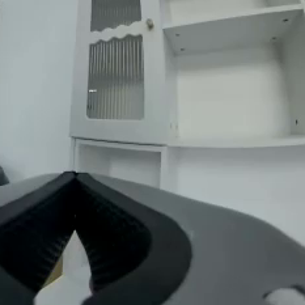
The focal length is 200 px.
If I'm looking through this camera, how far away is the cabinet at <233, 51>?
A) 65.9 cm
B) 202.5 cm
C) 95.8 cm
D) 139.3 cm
A) 65.9 cm
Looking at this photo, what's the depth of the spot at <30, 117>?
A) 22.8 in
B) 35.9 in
B) 35.9 in
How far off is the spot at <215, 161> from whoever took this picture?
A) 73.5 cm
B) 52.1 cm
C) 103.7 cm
A) 73.5 cm
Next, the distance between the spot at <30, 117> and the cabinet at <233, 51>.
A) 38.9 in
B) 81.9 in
A) 38.9 in
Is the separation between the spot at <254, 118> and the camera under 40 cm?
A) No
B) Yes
A) No
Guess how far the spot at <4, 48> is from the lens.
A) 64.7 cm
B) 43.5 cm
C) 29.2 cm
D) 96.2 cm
D) 96.2 cm
